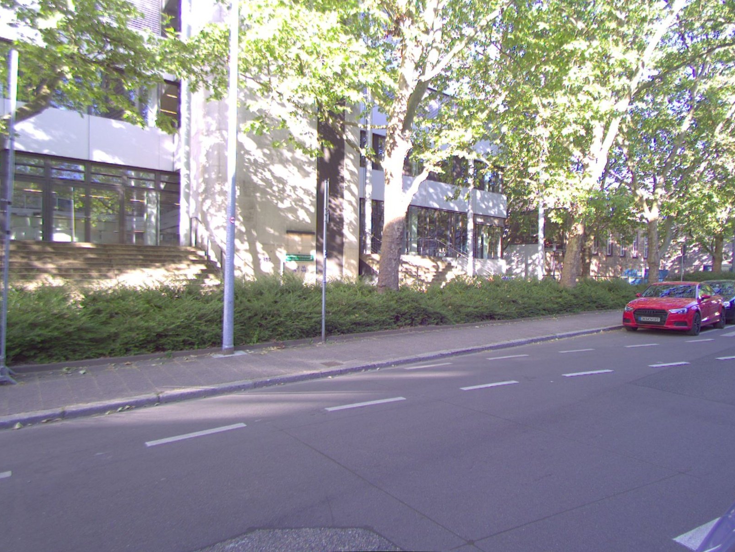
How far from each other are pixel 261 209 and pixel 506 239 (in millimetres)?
29190

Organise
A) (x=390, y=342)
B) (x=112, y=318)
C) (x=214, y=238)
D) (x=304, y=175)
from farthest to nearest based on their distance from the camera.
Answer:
(x=304, y=175) → (x=214, y=238) → (x=390, y=342) → (x=112, y=318)

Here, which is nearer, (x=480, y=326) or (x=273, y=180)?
(x=480, y=326)

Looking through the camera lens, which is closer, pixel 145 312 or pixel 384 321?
pixel 145 312

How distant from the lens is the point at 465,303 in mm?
12741

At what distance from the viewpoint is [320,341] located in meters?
9.27

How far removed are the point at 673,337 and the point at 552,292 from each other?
4.74m

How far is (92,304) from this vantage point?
8266 mm

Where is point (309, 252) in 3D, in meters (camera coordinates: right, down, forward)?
(-2.33, -0.92, 18.45)

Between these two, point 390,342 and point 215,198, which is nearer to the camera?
point 390,342

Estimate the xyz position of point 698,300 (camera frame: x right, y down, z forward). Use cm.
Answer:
(886, 63, 1185)

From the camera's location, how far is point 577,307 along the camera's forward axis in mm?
15792

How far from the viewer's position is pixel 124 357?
729cm

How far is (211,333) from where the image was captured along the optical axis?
8.25 meters

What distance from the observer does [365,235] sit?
2127 cm

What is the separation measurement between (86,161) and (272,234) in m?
7.89

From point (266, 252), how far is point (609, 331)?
38.9 feet

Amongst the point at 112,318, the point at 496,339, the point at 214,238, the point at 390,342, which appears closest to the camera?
the point at 112,318

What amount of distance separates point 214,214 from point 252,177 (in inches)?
74.4

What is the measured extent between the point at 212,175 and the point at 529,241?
1318 inches

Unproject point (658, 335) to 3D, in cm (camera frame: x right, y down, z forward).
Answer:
(751, 147, 1146)

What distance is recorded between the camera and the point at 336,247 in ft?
63.2

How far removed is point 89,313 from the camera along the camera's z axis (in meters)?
8.05
